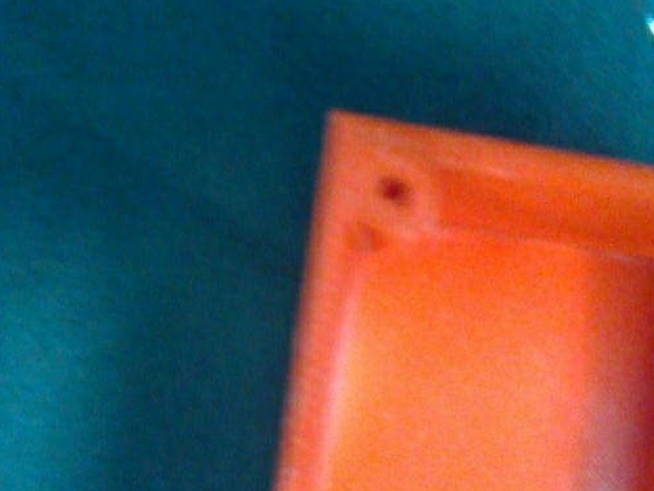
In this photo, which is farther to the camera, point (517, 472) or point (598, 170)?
point (517, 472)

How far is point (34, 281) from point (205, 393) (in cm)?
4.2

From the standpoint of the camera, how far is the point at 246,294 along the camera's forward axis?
0.164m

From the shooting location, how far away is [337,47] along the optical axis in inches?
6.43

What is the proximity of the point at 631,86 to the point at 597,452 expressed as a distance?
74 millimetres

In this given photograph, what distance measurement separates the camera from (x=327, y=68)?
163mm

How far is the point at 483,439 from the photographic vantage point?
0.158 meters

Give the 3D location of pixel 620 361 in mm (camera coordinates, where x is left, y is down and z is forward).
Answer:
(-59, 23, 157)

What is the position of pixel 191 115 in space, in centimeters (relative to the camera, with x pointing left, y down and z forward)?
(2.8, -2.7, 16.5)

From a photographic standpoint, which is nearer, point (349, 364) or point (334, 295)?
point (334, 295)

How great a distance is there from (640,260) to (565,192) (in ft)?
0.266

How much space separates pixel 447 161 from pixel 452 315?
83mm

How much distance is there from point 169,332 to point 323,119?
5.4 centimetres

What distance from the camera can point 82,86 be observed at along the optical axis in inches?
6.56

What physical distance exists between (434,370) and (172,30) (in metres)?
0.087

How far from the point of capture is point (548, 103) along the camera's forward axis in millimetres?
160

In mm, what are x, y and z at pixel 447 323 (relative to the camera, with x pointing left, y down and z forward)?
(-24, 16, 160)

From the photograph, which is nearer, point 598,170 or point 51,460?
point 598,170

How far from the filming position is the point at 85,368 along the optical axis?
0.165 metres

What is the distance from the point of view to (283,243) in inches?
6.43

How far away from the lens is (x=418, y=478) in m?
0.159
